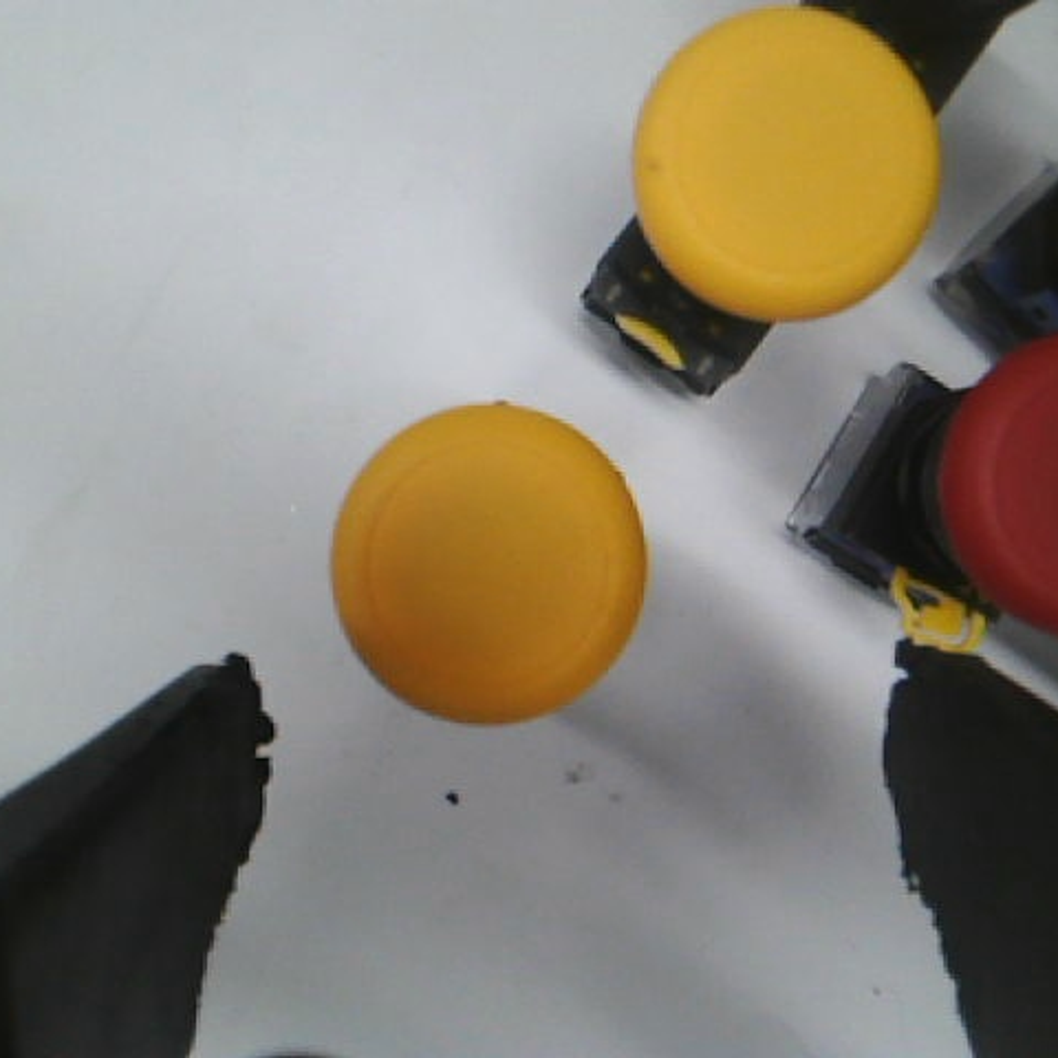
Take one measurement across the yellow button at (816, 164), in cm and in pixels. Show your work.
True size ≈ 3.8 cm
Edge pixels: (635, 164), (937, 164)
Size in pixels = 937 - 635 = 302 px
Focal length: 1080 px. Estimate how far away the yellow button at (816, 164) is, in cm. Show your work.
Depth = focal length × true size / size in pixels = 1080 × 3.8 / 302 = 13.6 cm
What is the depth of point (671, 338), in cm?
17.0
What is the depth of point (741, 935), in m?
0.204
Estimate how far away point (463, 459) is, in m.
0.130
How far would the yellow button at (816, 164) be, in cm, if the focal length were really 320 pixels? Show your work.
Depth = focal length × true size / size in pixels = 320 × 3.8 / 302 = 4.0 cm
